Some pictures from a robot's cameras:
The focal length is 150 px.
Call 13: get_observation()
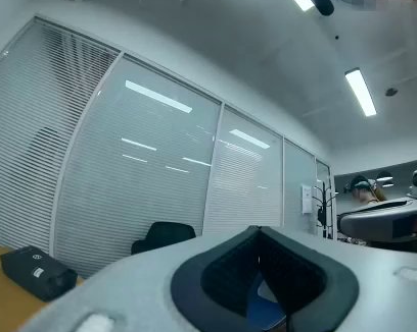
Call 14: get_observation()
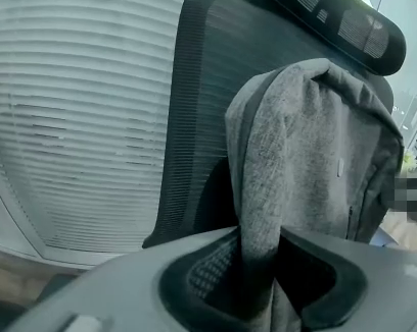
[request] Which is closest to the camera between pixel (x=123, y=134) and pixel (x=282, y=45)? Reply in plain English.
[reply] Between pixel (x=123, y=134) and pixel (x=282, y=45), the one more in the foreground is pixel (x=282, y=45).
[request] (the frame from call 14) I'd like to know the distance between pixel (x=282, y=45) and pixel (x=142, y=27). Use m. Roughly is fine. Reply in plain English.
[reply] The direct distance between pixel (x=282, y=45) and pixel (x=142, y=27) works out to 0.3 meters.
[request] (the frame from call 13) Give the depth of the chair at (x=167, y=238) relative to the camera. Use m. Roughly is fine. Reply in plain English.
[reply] The chair at (x=167, y=238) is at a depth of 1.1 meters.
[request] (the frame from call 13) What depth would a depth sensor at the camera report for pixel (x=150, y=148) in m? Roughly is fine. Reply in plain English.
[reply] Pixel (x=150, y=148) has a depth from the camera of 1.2 meters.
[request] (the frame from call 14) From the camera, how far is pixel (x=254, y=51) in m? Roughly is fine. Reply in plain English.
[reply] The camera is separated from pixel (x=254, y=51) by 0.2 meters.
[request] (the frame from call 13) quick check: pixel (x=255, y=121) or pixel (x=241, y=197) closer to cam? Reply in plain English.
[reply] Between pixel (x=255, y=121) and pixel (x=241, y=197), the one more in the foreground is pixel (x=241, y=197).
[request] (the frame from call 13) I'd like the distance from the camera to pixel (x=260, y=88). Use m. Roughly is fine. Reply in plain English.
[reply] The picture puts pixel (x=260, y=88) at a depth of 2.0 meters.
